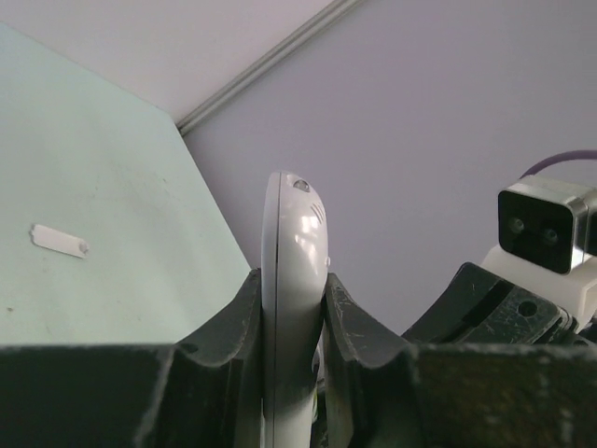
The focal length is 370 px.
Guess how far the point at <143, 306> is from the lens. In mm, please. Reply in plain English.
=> The z-distance from the camera to the point at <143, 306> is 470 millimetres.
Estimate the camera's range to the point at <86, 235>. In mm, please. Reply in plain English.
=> Along the camera's viewing axis, the point at <86, 235> is 454 millimetres out.
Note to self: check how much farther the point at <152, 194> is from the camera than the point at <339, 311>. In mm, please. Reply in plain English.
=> The depth of the point at <152, 194> exceeds that of the point at <339, 311> by 544 millimetres.
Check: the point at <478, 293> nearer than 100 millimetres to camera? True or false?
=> false
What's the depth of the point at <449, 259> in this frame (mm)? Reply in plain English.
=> The camera is separated from the point at <449, 259> by 777 millimetres.
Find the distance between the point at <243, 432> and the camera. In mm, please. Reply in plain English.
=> The distance from the camera to the point at <243, 432> comes out to 78 millimetres.
